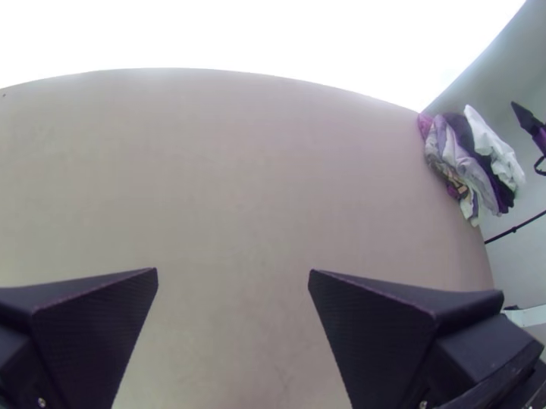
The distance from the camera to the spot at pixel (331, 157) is 45.4 cm.
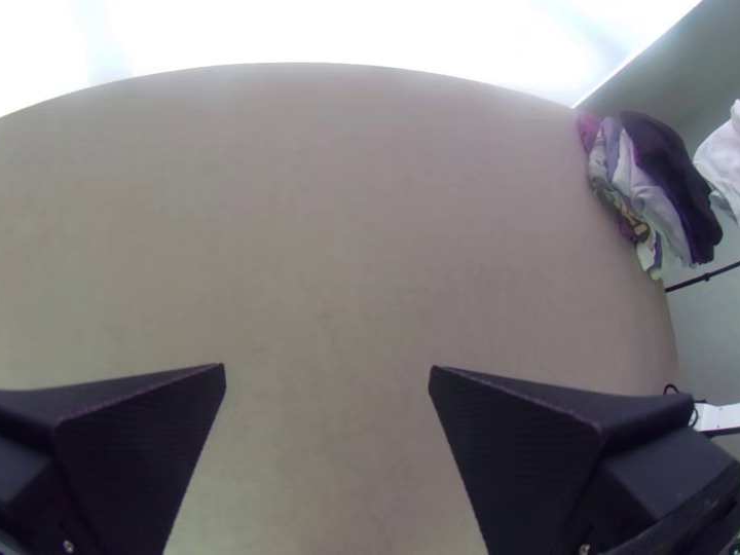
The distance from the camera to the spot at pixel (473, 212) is 40.1 cm.
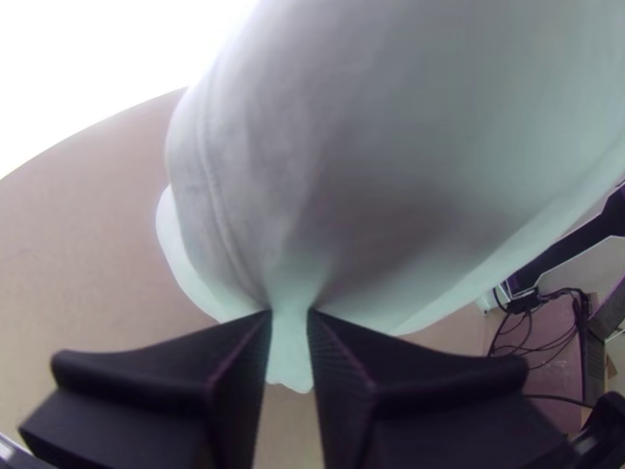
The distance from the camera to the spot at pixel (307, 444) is 29.8 cm.
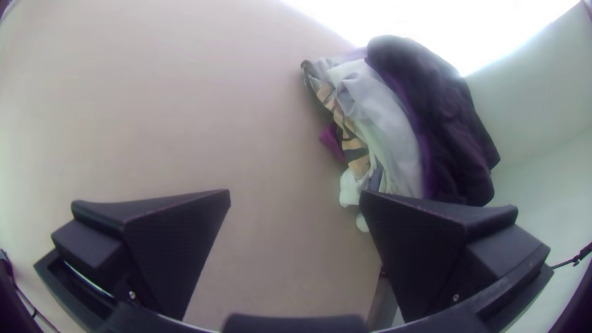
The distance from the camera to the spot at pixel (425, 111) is 22.1 cm.
